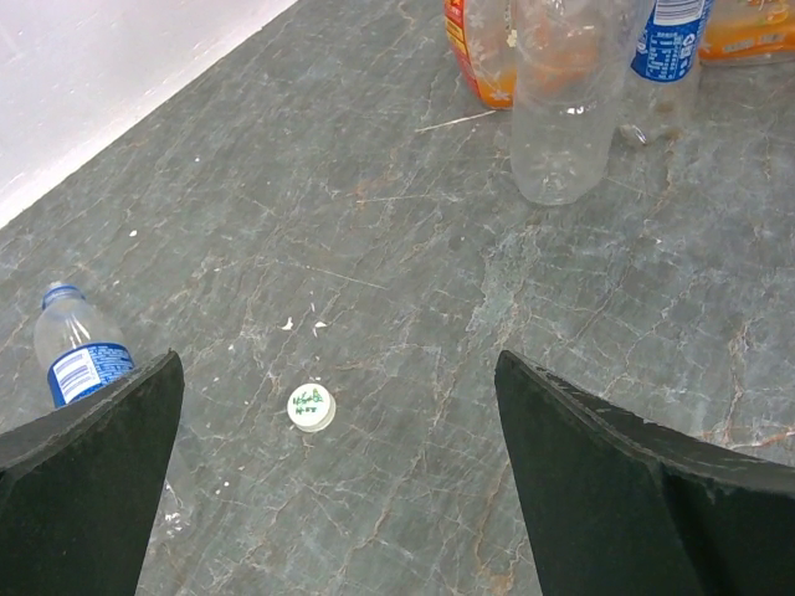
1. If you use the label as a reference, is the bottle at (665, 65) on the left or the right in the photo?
Right
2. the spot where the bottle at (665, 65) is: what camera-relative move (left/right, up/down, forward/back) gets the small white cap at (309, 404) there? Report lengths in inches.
Right 9 inches, up 8 inches, back 1 inch
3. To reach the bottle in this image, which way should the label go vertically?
Up
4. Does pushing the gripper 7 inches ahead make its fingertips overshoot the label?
Yes
